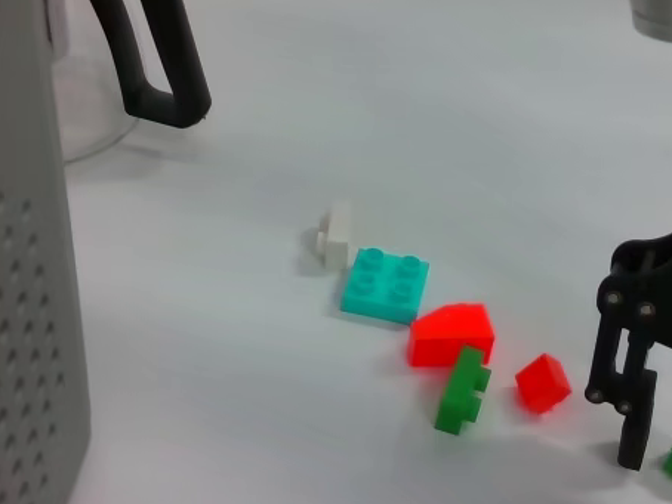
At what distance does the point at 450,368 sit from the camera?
13.56 inches

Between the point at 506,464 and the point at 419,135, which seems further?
the point at 419,135

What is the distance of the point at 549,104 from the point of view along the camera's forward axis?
1.633ft

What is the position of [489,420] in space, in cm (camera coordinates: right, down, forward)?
(5.6, 6.2, 32.7)

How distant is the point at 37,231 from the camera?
0.222 meters

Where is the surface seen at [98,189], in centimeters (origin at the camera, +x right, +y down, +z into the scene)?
(-10.8, -2.8, 41.4)

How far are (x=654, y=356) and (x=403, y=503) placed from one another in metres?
0.127

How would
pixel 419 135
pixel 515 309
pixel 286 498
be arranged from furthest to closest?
1. pixel 419 135
2. pixel 515 309
3. pixel 286 498

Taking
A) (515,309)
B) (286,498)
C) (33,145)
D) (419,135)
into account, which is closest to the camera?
(33,145)

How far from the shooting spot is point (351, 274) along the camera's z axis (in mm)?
368

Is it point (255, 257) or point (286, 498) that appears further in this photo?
point (255, 257)

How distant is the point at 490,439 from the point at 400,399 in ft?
0.116

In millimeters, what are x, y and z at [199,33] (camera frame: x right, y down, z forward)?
(-80, -128, 533)

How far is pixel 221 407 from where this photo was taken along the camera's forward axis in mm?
323

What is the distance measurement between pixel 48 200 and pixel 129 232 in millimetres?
168

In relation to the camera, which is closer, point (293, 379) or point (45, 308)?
point (45, 308)

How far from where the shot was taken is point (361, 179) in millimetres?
434

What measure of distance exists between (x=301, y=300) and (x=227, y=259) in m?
0.040

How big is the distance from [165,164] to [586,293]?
20.3 centimetres

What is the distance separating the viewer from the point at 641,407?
0.967 feet

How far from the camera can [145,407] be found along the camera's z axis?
321 mm

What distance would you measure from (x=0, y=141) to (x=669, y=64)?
17.58 inches

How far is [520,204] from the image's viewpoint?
428 millimetres
